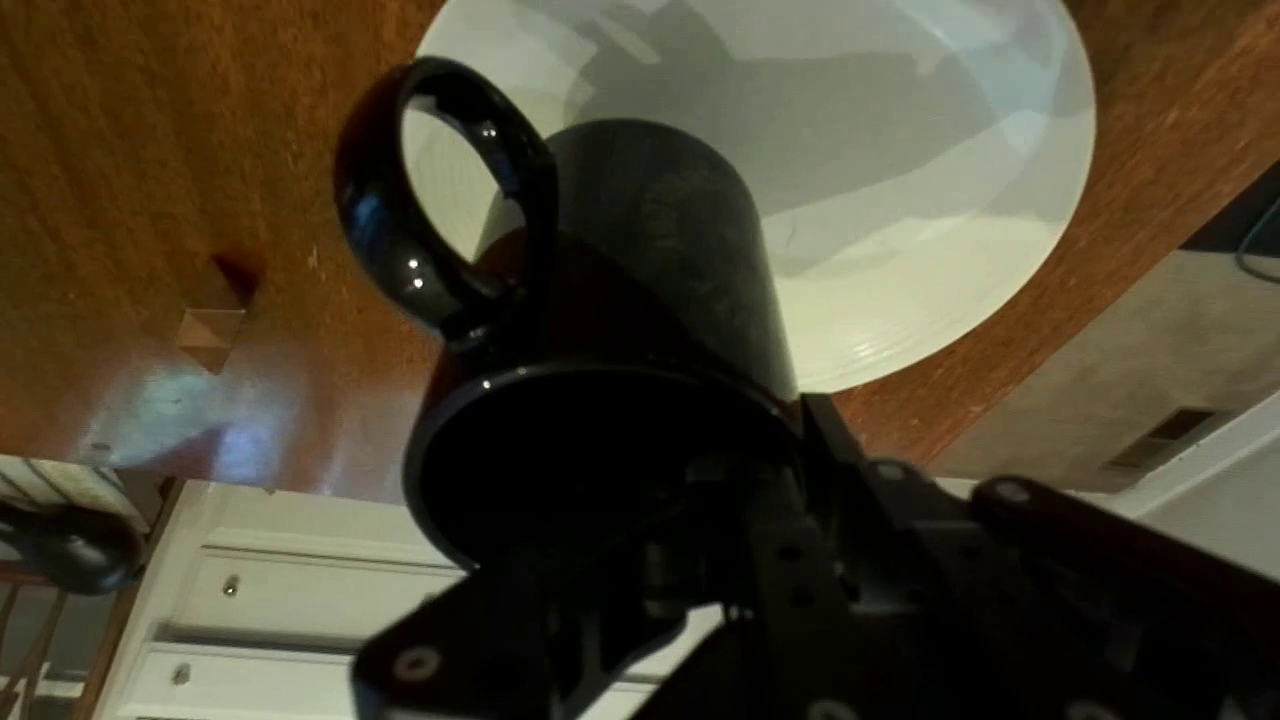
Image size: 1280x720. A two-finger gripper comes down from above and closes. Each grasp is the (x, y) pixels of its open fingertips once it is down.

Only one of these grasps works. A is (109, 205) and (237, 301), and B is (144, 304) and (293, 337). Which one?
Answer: B

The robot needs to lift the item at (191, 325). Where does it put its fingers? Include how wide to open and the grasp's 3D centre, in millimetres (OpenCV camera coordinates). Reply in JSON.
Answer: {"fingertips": [[167, 292], [268, 328]], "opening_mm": 43, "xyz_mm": [-197, -24, 340]}

